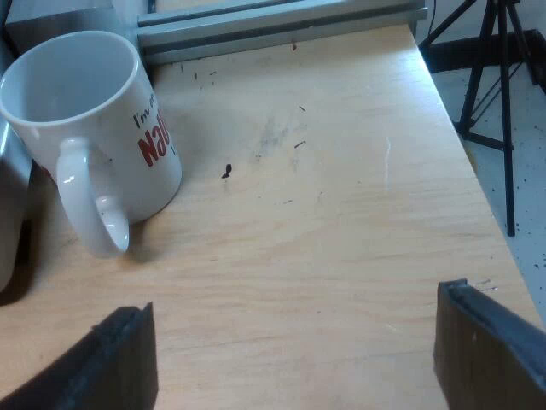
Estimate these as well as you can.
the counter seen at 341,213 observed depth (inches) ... 13.1
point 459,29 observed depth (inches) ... 61.1
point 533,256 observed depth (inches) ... 46.7
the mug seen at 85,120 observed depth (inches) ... 10.8
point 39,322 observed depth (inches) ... 12.2
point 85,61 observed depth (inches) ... 12.8
